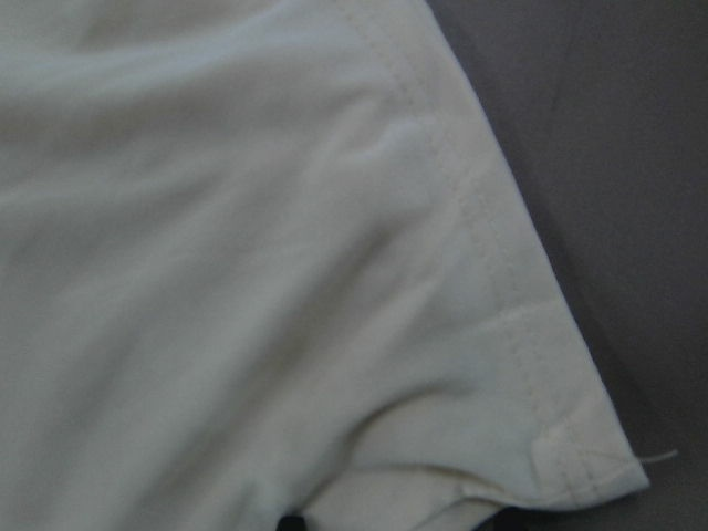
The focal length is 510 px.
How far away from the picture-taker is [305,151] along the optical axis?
0.142 m

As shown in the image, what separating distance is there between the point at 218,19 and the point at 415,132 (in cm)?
6.6

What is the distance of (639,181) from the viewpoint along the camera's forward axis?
0.469 ft

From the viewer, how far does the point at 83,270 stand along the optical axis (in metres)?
0.145

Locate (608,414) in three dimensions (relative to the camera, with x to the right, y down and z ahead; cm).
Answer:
(6.7, 3.9, 13.4)

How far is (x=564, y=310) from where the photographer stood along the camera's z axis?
0.454 ft

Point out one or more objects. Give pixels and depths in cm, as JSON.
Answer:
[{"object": "stitched hem", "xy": [476, 221], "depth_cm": 14.2}]

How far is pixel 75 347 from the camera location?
0.471ft

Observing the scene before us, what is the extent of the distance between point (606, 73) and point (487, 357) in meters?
0.087

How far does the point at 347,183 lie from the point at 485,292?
0.158 ft

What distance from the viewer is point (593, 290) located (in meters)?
0.143

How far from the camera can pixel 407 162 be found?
14.2 centimetres

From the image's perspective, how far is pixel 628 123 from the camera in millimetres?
144

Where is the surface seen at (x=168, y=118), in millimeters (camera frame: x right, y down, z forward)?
(-53, -41, 146)
